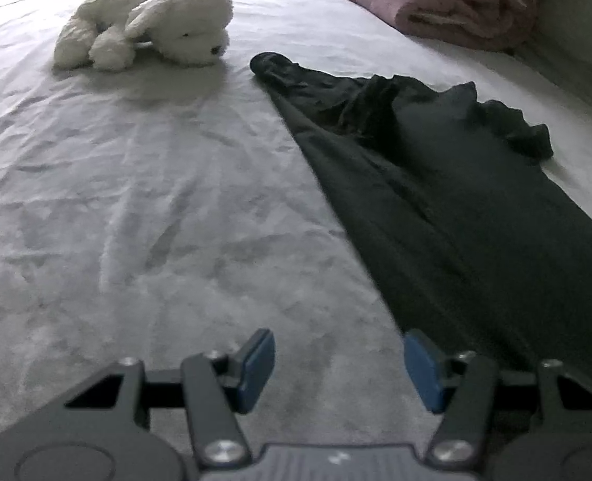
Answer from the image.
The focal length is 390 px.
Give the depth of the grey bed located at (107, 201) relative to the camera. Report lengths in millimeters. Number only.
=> 290
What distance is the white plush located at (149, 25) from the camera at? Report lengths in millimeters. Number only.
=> 444
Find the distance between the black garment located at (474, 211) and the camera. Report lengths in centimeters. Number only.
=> 35.6
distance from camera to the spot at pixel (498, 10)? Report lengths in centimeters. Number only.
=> 92.4
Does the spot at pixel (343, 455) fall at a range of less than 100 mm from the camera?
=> Yep
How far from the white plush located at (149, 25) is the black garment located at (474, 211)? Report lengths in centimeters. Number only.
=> 46.1
